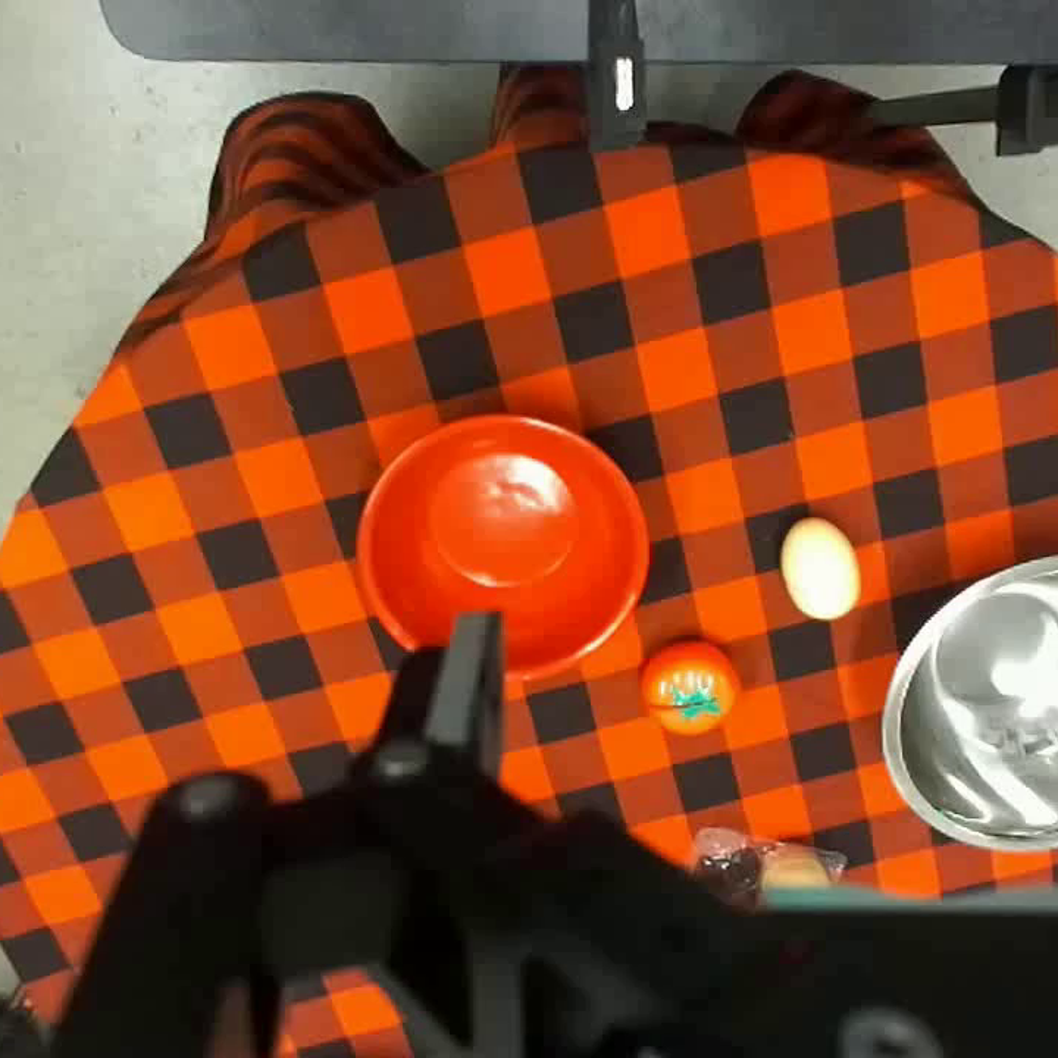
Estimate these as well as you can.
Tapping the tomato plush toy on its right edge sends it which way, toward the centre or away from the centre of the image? Toward the centre
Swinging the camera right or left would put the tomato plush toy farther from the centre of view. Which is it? Left
